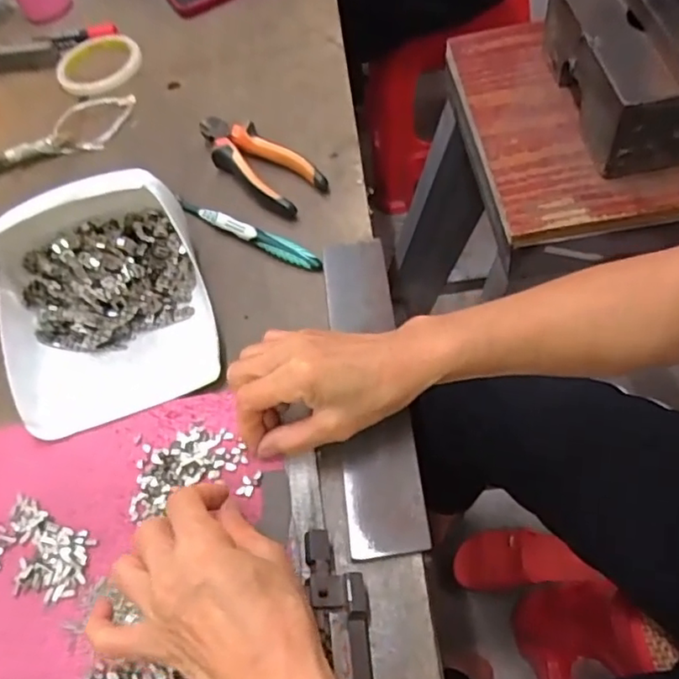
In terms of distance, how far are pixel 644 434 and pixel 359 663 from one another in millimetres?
369

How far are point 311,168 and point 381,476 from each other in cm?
28.5

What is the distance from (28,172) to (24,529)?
1.253ft

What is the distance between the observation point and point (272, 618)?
28.4 centimetres

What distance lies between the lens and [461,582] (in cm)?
97.7

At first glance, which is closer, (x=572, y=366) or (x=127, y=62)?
(x=572, y=366)

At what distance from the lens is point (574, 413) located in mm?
579

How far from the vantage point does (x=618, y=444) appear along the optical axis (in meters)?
0.564

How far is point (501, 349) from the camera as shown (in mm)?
376

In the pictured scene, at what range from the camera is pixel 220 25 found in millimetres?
688

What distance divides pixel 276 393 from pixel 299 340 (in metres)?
0.037

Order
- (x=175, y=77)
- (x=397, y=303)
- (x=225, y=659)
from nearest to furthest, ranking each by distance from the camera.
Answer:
(x=225, y=659) < (x=175, y=77) < (x=397, y=303)

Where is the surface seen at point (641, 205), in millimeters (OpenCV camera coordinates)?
(260, -116, 516)

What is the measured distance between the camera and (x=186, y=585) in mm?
288

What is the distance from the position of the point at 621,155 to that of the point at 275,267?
314mm

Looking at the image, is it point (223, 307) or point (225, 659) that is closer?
point (225, 659)

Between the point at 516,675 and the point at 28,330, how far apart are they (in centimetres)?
85.6

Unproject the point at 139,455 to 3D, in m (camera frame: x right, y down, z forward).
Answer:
(-0.139, 0.081, 0.415)

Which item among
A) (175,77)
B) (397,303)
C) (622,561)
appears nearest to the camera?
(622,561)

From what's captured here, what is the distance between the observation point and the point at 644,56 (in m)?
0.507

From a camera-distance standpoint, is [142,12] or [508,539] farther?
[508,539]

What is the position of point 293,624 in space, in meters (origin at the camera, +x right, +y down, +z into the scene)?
(-0.022, 0.136, 0.285)

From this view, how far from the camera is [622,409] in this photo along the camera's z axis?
0.568 m
